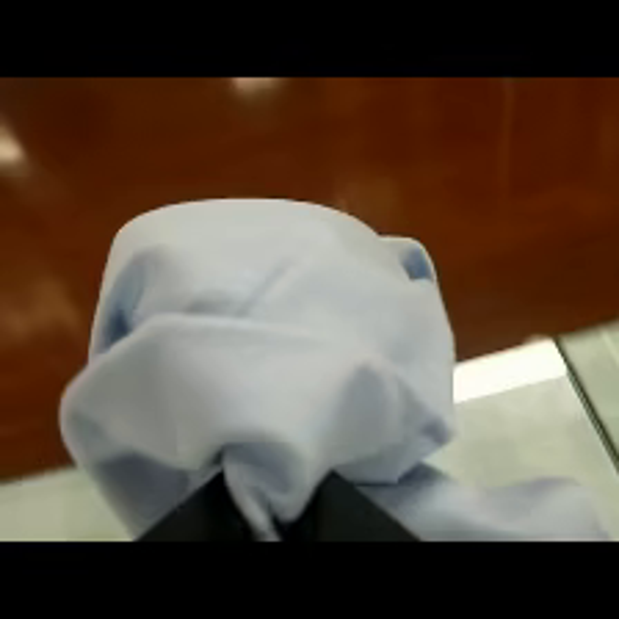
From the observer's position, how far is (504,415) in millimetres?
477

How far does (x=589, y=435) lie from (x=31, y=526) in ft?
1.383

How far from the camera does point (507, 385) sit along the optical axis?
0.488 meters

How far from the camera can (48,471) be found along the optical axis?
501mm

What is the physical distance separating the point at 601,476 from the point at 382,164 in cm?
35.2

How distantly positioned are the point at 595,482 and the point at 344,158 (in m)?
0.370

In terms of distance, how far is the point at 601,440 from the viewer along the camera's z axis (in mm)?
448

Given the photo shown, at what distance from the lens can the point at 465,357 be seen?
50.8cm

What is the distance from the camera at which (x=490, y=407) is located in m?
0.482

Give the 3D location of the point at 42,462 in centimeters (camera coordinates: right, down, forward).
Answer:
(-17.9, 9.4, 50.3)

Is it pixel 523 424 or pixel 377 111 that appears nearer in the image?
pixel 523 424

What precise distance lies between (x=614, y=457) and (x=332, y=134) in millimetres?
389

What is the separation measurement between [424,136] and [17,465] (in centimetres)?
48.7

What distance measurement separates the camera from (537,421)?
0.469 meters

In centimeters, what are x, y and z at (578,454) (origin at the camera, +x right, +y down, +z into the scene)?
(21.9, 7.8, 44.9)

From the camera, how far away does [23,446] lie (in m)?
0.509

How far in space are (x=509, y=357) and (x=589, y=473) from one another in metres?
0.105

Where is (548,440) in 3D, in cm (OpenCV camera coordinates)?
(20.3, 7.0, 46.0)

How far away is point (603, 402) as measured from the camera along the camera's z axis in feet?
1.522
